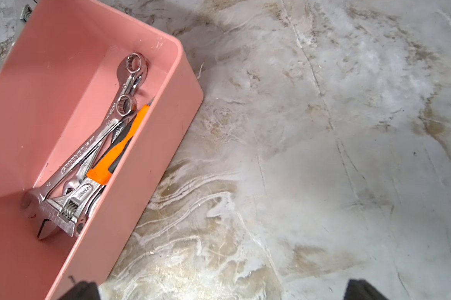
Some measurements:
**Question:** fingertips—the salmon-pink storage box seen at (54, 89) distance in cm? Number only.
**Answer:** 27.4

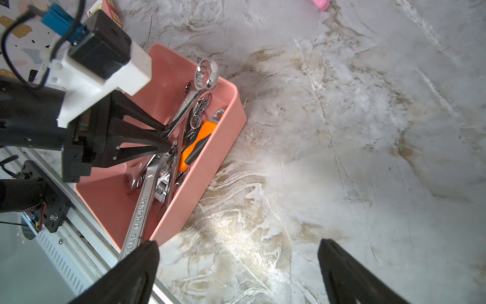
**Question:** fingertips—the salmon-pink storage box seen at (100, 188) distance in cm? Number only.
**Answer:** 27.7

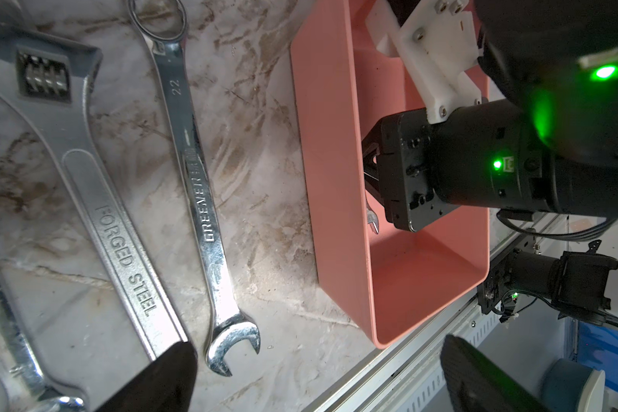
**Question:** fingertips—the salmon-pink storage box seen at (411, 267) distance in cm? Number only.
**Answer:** 21.0

